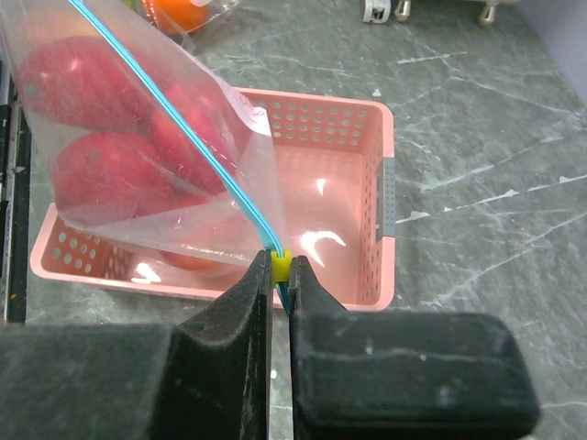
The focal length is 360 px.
[request] Camera distance of the spot at (278,347)?
A) 106 cm
B) 34 cm
C) 61 cm
[reply] B)
[request] Seen from the camera, which is farther off, the yellow slider @ (279,264) or the spot at (494,115)?
A) the yellow slider @ (279,264)
B) the spot at (494,115)
[reply] B)
[request] What's the distance from my viewpoint to the spot at (355,72)?
A) 20 cm
B) 31 cm
C) 76 cm
D) 49 cm
[reply] D)
